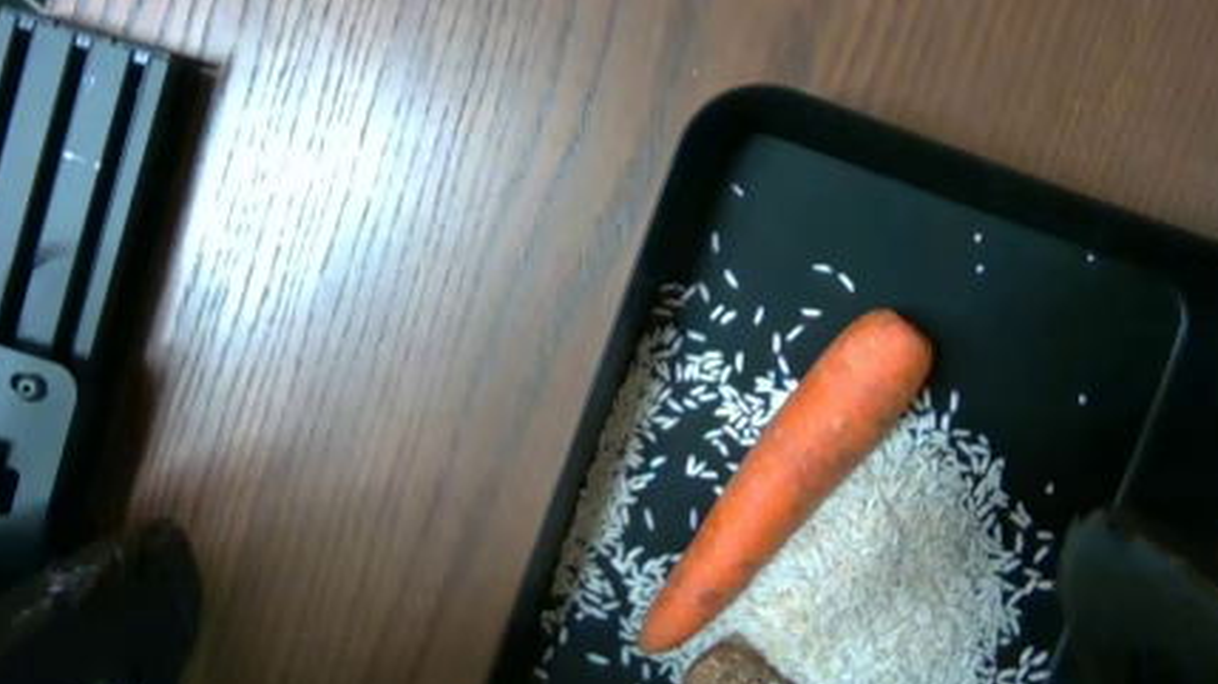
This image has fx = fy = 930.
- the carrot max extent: 0.136 meters.
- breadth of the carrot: 0.027 meters.
